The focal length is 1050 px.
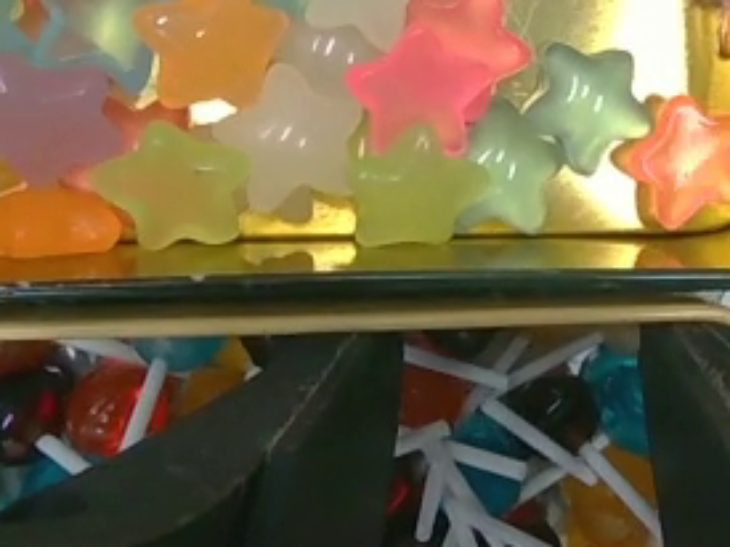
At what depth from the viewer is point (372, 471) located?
0.413 feet

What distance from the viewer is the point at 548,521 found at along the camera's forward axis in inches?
6.33

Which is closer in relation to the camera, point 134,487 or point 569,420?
point 134,487

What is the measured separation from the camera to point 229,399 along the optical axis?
106mm

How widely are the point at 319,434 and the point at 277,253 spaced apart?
1.86 inches

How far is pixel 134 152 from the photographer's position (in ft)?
0.49

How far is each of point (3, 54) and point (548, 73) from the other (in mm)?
77

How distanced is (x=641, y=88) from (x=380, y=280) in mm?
56

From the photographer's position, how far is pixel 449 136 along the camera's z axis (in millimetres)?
150

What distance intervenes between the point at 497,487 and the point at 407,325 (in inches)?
1.73

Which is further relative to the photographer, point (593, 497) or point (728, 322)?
point (593, 497)

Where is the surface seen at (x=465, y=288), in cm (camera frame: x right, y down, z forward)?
(1.3, 0.2, 12.8)

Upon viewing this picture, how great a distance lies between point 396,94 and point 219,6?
2.8 centimetres

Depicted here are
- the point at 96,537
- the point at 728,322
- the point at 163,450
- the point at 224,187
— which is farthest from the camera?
the point at 224,187

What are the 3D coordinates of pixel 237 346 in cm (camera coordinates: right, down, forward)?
(-1.7, 1.0, 14.9)

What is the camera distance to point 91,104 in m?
0.15

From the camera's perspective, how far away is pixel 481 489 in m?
0.16

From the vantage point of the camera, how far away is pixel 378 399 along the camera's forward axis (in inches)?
5.10

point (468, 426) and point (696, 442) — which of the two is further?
point (468, 426)

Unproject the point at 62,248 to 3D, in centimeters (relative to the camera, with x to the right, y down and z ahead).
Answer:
(-4.0, -0.4, 14.8)

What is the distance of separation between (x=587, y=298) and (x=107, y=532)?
74 millimetres

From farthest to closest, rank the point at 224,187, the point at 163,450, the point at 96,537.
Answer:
the point at 224,187 → the point at 163,450 → the point at 96,537

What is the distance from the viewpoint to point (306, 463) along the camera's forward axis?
92mm
